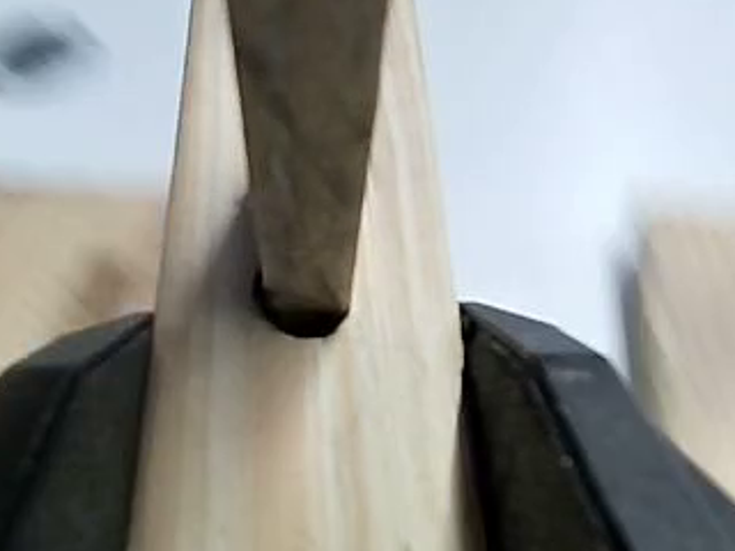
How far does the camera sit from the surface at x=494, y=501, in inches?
Around 3.2 inches
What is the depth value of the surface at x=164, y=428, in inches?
Around 3.3 inches
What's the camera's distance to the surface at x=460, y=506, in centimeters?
Around 8.2 centimeters
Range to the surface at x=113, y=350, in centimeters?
Around 7.9 centimeters
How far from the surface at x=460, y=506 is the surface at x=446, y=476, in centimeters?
Around 0.4 centimeters
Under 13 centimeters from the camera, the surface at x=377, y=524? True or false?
True
